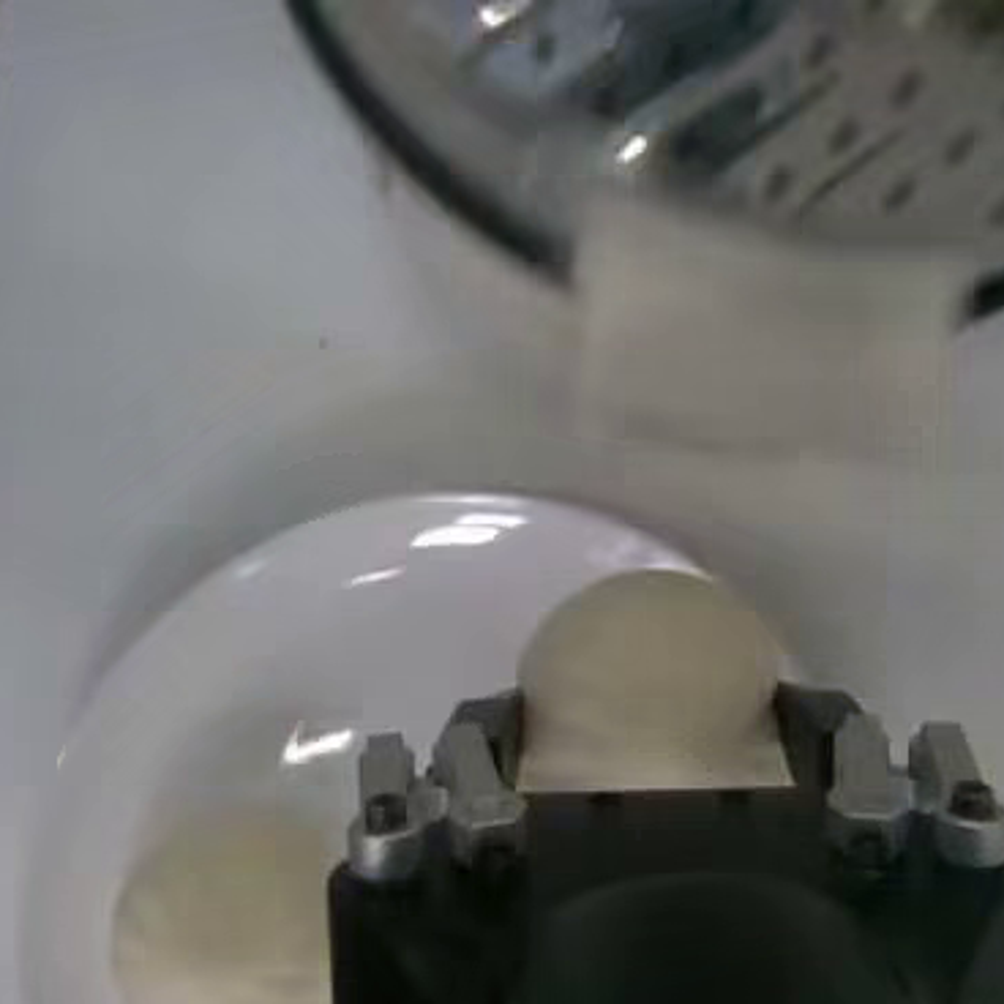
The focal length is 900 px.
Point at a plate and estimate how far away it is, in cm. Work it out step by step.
Position in the image: (366, 623)
Opposite edges: (22, 918), (543, 499)
Span in the image = √((543 − 22)² + (918 − 499)²) = 669 px
Physical span ≈ 23.9 cm
Distance = focal length × physical span ÷ span in the image = 900 × 23.9 ÷ 669 = 32.2 cm
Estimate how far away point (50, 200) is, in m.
0.368
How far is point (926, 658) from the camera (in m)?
0.390
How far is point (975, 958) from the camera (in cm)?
12.3
